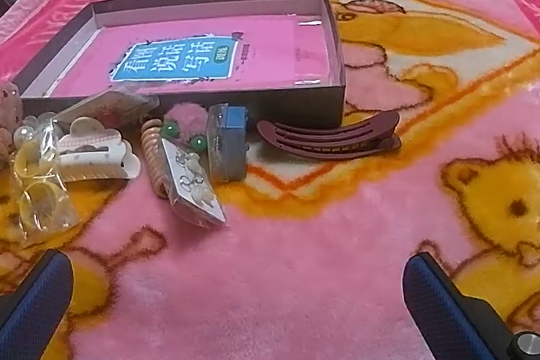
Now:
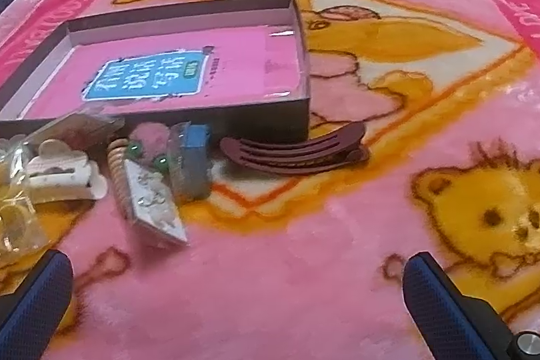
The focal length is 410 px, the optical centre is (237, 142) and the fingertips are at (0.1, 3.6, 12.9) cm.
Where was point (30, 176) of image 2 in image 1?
[60, 153]
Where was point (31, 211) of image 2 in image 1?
[62, 189]
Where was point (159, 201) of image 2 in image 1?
[198, 180]
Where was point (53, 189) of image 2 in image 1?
[85, 167]
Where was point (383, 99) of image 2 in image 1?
[411, 90]
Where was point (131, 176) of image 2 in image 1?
[168, 155]
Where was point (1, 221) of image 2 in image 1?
[30, 199]
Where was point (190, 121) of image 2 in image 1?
[227, 102]
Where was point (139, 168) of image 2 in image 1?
[176, 148]
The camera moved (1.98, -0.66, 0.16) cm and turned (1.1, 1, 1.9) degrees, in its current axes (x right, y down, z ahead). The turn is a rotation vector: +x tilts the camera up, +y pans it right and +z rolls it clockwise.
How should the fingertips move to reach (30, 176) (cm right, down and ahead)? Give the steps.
Same point in image 1: (60, 153)
Lens distortion: too large to triangulate
Depth by eye ~ 28.5 cm
Right of the camera ~ -15.8 cm
Down from the camera ~ 2.6 cm
Offset = (right, down, depth) - fingertips = (-15.8, 2.6, 28.5) - (0.1, 3.6, 12.9) = (-15.9, -1.0, 15.6) cm
Between the fingers? no
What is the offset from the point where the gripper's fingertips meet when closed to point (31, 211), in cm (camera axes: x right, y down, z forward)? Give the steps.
Same point in image 1: (62, 189)
Lens distortion: too large to triangulate
Depth by eye ~ 25.8 cm
Right of the camera ~ -14.4 cm
Down from the camera ~ 4.8 cm
Offset = (right, down, depth) - fingertips = (-14.4, 4.8, 25.8) - (0.1, 3.6, 12.9) = (-14.5, 1.2, 12.9) cm
Between the fingers? no
